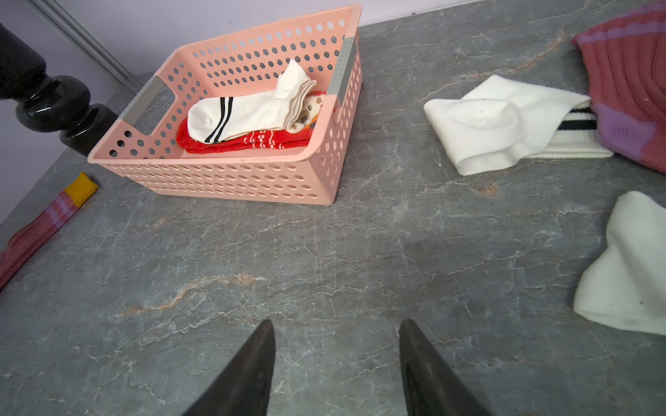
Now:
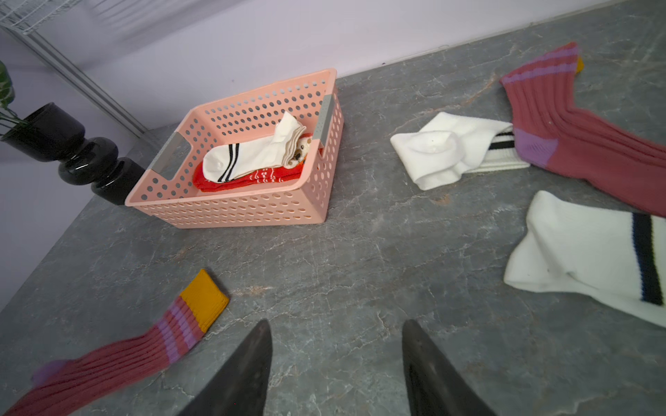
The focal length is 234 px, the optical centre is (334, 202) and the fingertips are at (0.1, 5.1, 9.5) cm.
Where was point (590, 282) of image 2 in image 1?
out of view
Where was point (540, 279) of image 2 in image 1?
[626, 312]
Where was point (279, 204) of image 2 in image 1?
[277, 177]
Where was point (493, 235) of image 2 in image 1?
[556, 244]
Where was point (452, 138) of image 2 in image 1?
[511, 110]
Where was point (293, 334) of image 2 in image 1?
[288, 340]
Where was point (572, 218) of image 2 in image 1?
out of view
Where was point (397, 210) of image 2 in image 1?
[426, 197]
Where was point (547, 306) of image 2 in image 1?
[632, 351]
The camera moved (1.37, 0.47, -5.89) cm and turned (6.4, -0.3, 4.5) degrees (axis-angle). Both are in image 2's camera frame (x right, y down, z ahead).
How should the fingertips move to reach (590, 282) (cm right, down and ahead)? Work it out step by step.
In image 1: out of view, so can't triangulate
Depth: about 17.9 cm
Right of the camera: about 19.7 cm
Down from the camera: about 5.8 cm
From the fingertips = (right, down, depth) - fingertips = (19.7, 5.8, 17.9) - (0.1, 5.1, 9.5) = (19.6, 0.7, 8.4) cm
Would the fingertips close on that exact spot? no
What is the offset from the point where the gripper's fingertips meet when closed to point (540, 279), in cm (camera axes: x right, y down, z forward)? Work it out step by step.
In image 1: (626, 312)
Lens distortion: small
Without the rotation = (626, 312) rotated by (-6.4, 0.3, -4.5) degrees = (655, 321)
Parallax in x = 655 - 540 = 115 px
Pixels from centre = 655 - 334 = 321 px
Depth = (focal length * move right - pixels from centre * move ahead) / parallax = (234 * 1.37 - 321 * (-5.89)) / 115 = (320.58 - (-1890.69)) / 115 = 2211.27 / 115 = 19.2 cm
Right of the camera: about 16.9 cm
Down from the camera: about 5.9 cm
From the fingertips = (right, down, depth) - fingertips = (16.9, 5.9, 19.2) - (0.1, 5.1, 9.5) = (16.8, 0.8, 9.7) cm
Would the fingertips close on that exact spot? no
